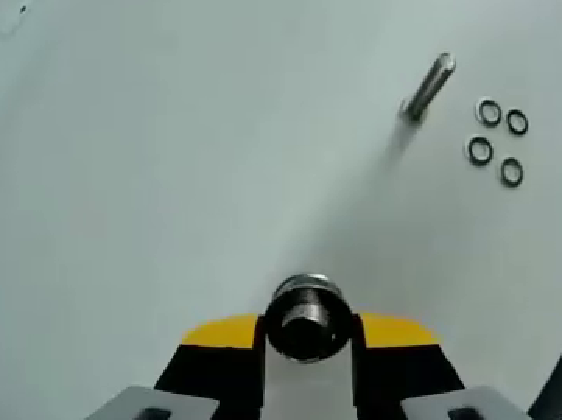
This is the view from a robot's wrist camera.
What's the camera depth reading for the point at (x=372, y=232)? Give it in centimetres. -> 17.8 cm
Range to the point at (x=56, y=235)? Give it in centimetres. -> 20.1 cm
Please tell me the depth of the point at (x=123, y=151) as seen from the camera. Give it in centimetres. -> 20.1 cm
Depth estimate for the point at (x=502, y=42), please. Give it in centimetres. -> 17.9 cm
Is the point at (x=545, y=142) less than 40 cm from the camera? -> Yes
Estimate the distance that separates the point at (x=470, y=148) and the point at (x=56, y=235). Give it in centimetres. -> 28.8 cm
